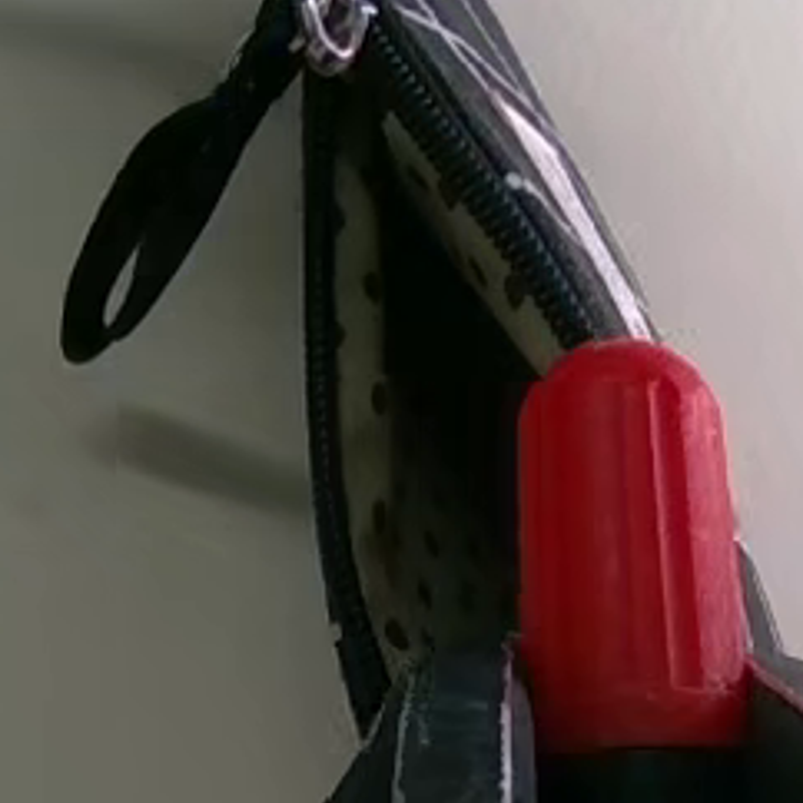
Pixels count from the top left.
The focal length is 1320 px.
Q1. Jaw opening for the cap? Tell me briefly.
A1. The width across the cap works out to 16 mm.

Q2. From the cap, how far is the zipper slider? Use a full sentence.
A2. The estimated distance from the zipper slider to the cap is 65 mm.

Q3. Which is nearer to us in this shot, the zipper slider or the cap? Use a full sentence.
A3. Of the cap and the zipper slider, the one nearer the lens is the cap.

